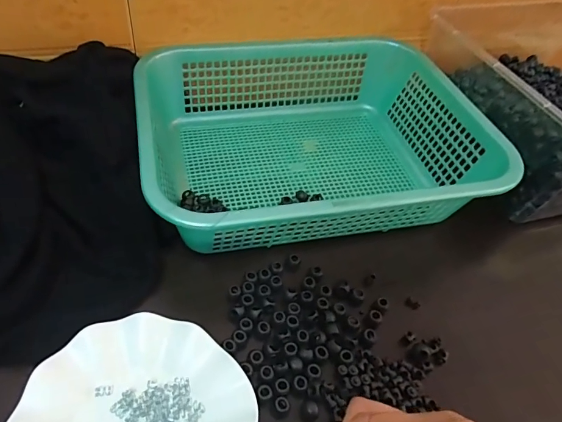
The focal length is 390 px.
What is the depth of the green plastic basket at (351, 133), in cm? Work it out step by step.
Opposite edges: (140, 184), (521, 155)
Real span ≈ 47.6 cm
Apparent span = sqrt((521 - 140)^2 + (184 - 155)^2) = 382 px
Distance = focal length * real span / apparent span = 390 * 47.6 / 382 = 48.6 cm
